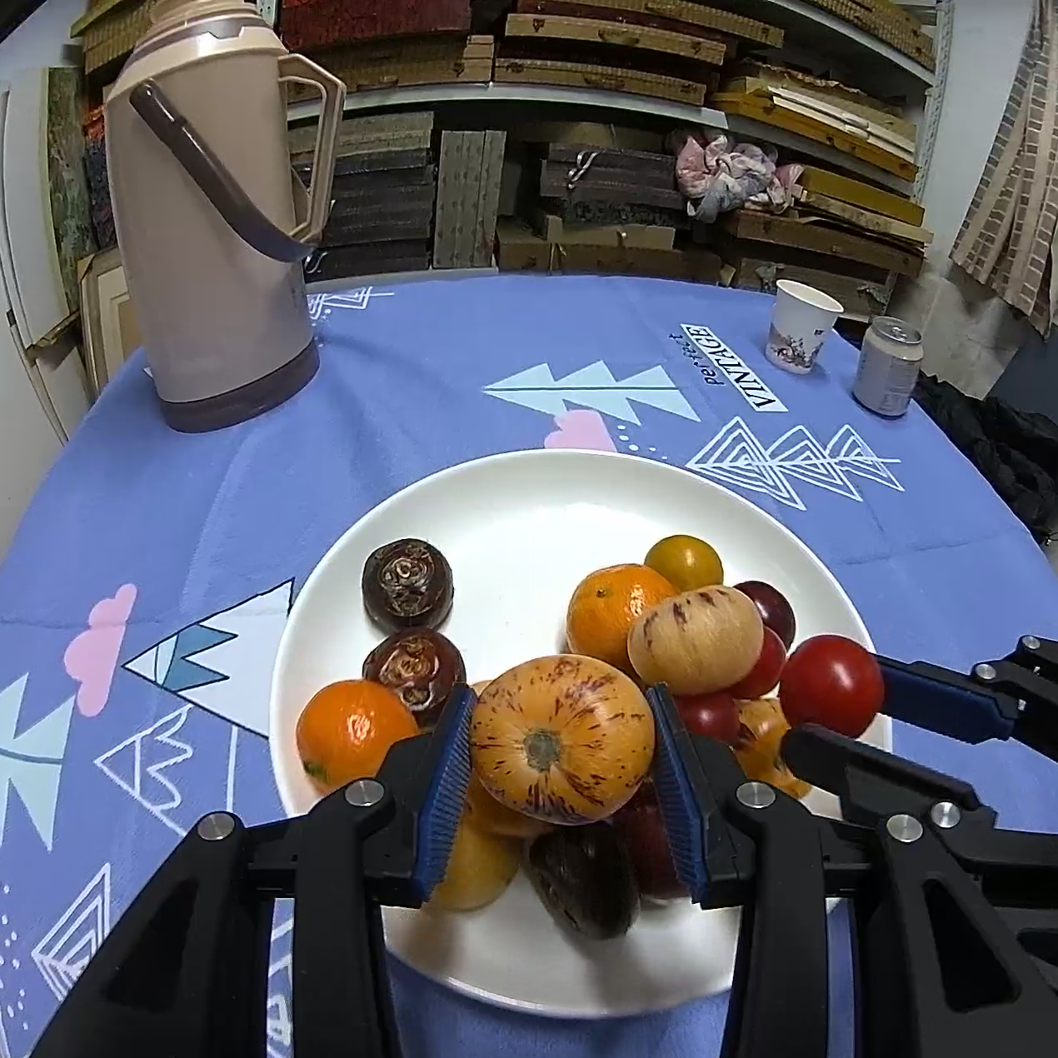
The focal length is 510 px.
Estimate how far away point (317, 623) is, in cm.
19.6
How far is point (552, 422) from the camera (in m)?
0.354
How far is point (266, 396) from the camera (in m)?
0.346
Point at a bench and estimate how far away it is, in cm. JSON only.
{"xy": [243, 466], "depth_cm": 30.4}
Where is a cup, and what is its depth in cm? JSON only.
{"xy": [800, 326], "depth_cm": 42.4}
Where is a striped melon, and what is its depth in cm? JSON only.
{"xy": [564, 736], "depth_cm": 9.7}
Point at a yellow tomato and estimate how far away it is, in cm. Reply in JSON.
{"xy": [683, 562], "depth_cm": 21.9}
